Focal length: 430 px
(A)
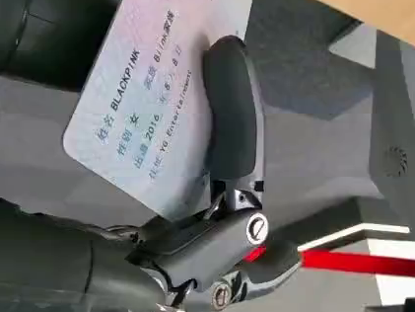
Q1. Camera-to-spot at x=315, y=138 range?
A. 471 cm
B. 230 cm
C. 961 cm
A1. B

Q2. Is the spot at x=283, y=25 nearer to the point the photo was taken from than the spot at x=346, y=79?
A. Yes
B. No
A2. A

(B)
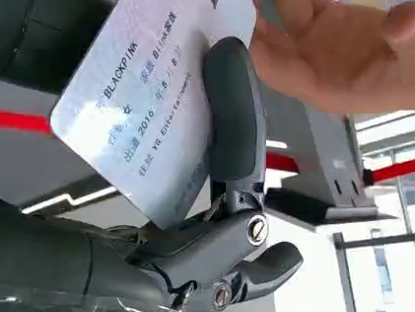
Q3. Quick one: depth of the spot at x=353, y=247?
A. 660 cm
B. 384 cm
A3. B

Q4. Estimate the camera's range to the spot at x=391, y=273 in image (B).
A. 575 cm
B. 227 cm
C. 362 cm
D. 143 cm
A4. C

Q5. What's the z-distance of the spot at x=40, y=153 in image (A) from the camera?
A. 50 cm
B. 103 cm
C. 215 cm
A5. C

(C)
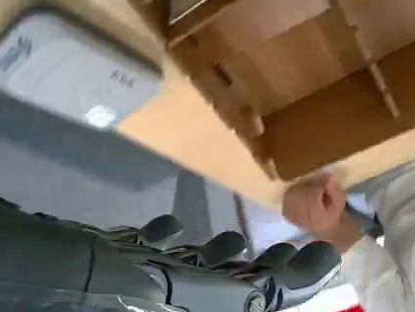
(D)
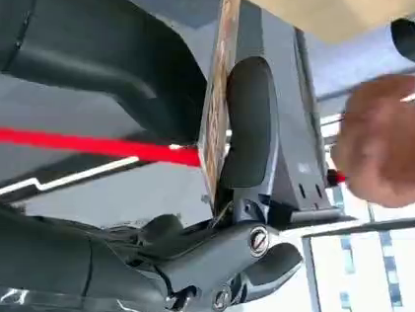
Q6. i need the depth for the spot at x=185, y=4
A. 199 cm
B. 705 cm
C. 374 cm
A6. A

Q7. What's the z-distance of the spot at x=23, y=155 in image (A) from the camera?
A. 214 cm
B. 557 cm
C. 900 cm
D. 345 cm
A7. A

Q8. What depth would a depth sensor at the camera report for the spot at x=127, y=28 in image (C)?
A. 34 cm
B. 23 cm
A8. A

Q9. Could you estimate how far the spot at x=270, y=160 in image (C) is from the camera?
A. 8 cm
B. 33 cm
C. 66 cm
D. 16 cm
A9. B

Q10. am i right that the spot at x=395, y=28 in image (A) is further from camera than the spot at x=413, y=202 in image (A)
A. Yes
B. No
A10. B

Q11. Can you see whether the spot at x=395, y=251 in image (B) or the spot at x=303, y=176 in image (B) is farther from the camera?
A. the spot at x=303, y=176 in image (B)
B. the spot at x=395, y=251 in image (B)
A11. B

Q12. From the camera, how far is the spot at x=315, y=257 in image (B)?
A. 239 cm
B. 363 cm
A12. B

